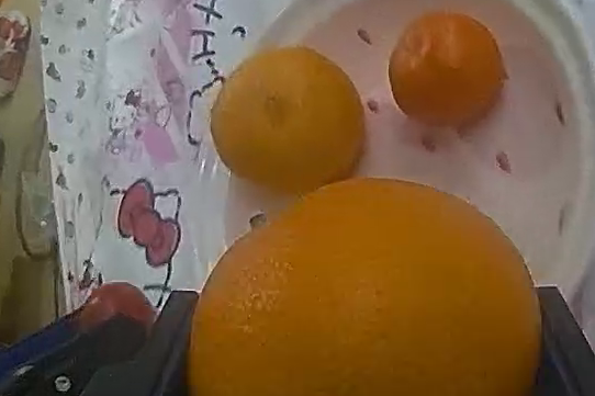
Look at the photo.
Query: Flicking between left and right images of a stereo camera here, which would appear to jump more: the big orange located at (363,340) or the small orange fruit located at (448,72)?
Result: the big orange
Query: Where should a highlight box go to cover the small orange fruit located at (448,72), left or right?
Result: right
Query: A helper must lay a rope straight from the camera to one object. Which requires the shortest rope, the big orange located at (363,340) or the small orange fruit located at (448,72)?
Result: the big orange
